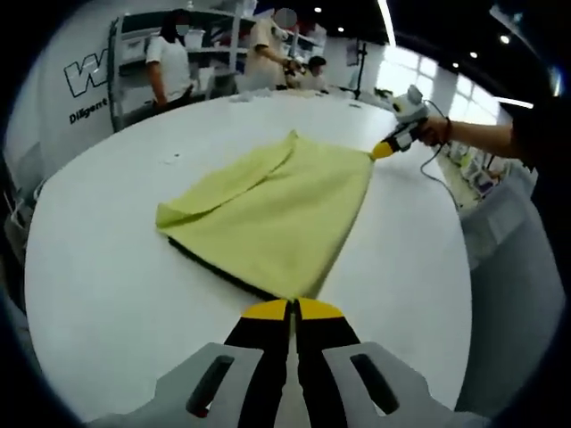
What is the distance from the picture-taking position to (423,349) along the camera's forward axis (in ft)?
0.373

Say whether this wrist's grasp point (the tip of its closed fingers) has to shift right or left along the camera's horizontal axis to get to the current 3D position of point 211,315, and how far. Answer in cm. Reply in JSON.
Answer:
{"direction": "left", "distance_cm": 6.4}

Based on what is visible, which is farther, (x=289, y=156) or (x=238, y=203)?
(x=289, y=156)

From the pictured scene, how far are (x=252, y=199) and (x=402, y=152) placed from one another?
1.721 ft

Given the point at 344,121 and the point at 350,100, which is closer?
the point at 344,121

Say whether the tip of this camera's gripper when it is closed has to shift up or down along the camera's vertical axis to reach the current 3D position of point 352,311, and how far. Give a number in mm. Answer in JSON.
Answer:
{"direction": "down", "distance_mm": 38}

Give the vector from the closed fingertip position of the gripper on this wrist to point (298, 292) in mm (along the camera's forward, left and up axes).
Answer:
(17, -9, -12)

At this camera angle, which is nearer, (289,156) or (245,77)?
(289,156)

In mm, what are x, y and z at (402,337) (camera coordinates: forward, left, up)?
(127, -107, -117)

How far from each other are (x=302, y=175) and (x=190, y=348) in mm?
266

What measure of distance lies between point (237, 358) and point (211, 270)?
130 millimetres

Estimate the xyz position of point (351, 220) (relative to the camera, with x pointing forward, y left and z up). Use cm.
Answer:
(23.5, -7.8, -0.9)

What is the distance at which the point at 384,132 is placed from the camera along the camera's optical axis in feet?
2.204

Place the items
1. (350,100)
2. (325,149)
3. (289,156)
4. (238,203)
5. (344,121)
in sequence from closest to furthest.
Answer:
1. (238,203)
2. (289,156)
3. (325,149)
4. (344,121)
5. (350,100)

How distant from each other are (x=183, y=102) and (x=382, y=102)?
3127mm

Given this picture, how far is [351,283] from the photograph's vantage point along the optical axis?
17.1cm

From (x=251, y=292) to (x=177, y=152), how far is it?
0.347 m

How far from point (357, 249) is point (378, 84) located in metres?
5.837

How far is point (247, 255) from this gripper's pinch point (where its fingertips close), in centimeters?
5.9

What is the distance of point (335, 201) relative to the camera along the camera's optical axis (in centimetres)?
25.5

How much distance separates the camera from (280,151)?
33.9cm

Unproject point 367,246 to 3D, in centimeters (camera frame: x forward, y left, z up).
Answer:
(21.0, -9.1, -3.9)

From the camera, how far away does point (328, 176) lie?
0.289 meters

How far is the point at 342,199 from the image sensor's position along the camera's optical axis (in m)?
0.262

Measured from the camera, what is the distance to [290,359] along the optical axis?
116mm

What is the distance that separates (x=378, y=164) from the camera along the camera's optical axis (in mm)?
396

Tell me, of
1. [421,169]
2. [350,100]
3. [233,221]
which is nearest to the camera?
[233,221]
